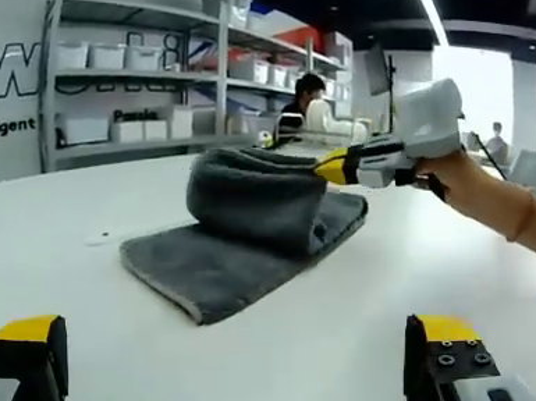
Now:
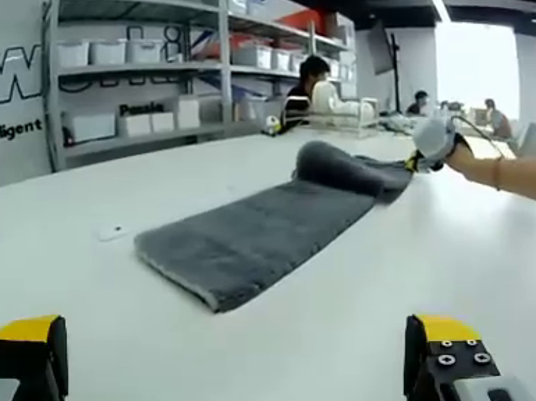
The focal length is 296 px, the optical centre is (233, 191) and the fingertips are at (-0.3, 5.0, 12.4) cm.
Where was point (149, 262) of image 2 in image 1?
[134, 270]
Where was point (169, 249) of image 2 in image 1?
[155, 259]
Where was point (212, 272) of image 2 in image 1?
[197, 284]
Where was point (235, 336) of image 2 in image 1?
[222, 348]
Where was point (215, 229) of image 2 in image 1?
[202, 241]
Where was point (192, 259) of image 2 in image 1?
[178, 271]
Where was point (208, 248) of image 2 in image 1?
[194, 260]
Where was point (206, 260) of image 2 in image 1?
[191, 273]
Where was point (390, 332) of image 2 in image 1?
[381, 342]
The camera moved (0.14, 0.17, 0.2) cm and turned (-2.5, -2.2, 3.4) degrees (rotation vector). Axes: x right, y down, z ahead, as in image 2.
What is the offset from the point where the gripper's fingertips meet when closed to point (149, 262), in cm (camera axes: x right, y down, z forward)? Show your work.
Match in image 1: (134, 270)
Lens distortion: small
With the camera's turn undone = (134, 270) rotated by (2.5, 2.2, -3.4) degrees = (152, 261)
Parallax in x = 152 − 149 = 3 px, too small to triangulate
Depth by eye ≈ 29.6 cm
Right of the camera ≈ -8.8 cm
Down from the camera ≈ 7.4 cm
Offset = (right, down, depth) − fingertips = (-8.8, 7.4, 29.6) − (-0.3, 5.0, 12.4) = (-8.5, 2.4, 17.2) cm
Is that point where the fingertips would close? no
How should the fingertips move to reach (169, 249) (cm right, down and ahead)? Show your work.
Match in image 1: (155, 259)
Lens distortion: small
With the camera's turn undone = (155, 259) rotated by (2.5, 2.2, -3.4) degrees = (171, 249)
Parallax in x = 171 − 169 = 2 px, too small to triangulate
Depth by eye ≈ 31.4 cm
Right of the camera ≈ -7.0 cm
Down from the camera ≈ 6.3 cm
Offset = (right, down, depth) − fingertips = (-7.0, 6.3, 31.4) − (-0.3, 5.0, 12.4) = (-6.7, 1.3, 19.0) cm
Is that point where the fingertips would close? no
